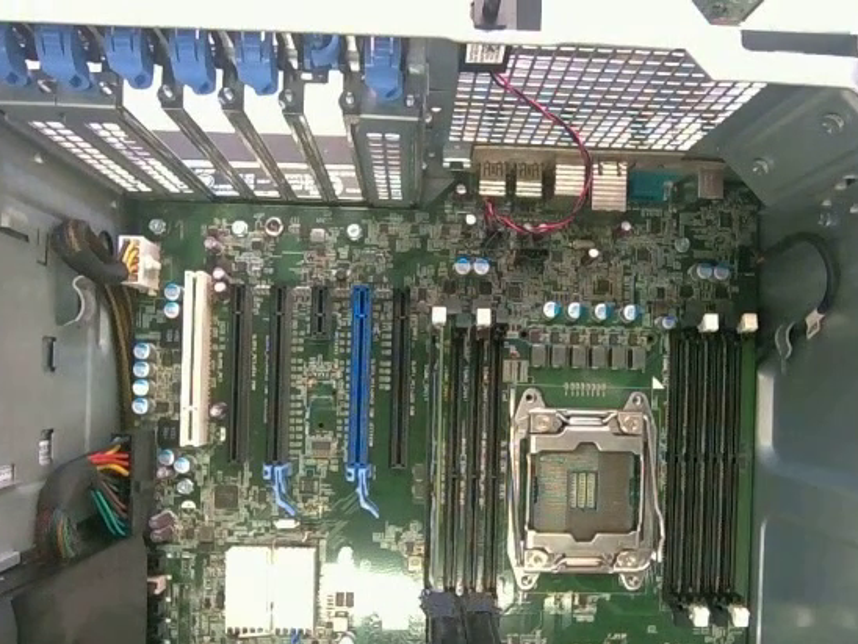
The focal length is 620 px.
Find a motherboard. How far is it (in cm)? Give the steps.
Location: (403, 403)
Edge pixels: (160, 458), (751, 439)
Apparent size = √((751 - 160)² + (458 - 439)²) = 591 px
Actual size ≈ 30.9 cm
Distance = focal length × actual size / apparent size = 620 × 30.9 / 591 = 32.4 cm
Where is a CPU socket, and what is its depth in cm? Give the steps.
Location: (583, 492)
Edge pixels: (585, 409), (585, 572)
Apparent size = 572 - 409 = 163 px
Actual size ≈ 8.5 cm
Distance = focal length × actual size / apparent size = 620 × 8.5 / 163 = 32.3 cm
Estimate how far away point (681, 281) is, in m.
0.33
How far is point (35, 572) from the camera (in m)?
0.23
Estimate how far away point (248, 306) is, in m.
0.31
